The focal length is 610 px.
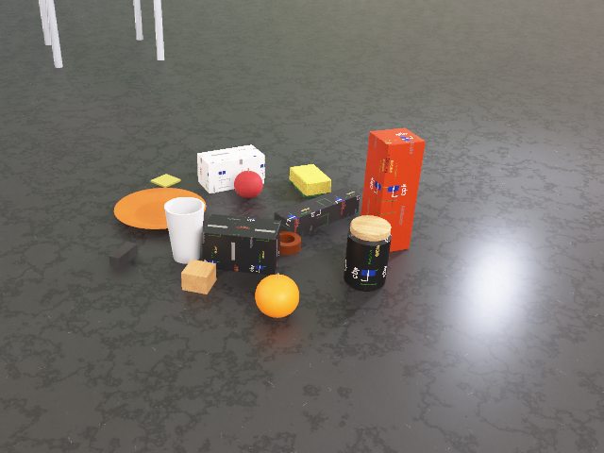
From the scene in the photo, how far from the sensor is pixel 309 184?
132.6 centimetres

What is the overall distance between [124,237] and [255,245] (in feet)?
0.938

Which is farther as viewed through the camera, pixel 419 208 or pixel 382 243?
pixel 419 208

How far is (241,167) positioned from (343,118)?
1.898ft

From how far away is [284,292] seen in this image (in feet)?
3.054

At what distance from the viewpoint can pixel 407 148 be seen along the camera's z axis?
106.1 cm

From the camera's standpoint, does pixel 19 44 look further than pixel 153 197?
Yes

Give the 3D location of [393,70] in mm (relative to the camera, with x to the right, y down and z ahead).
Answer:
(350, -601, 2358)

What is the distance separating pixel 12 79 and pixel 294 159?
1141 mm

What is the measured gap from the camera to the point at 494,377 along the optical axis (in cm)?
87.2

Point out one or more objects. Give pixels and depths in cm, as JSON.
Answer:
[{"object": "box", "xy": [242, 243], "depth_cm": 104.5}, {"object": "block", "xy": [198, 276], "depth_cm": 99.6}, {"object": "plate", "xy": [149, 207], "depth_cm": 126.4}, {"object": "tile", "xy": [165, 180], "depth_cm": 138.1}]

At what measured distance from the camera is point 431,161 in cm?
156.3

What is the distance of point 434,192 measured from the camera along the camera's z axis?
55.30 inches

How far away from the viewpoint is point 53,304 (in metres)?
0.964

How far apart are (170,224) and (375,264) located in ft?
1.172

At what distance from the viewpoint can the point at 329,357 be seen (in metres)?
0.889

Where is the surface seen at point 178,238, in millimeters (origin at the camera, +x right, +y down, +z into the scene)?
(-215, 21, 1057)

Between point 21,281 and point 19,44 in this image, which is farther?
point 19,44
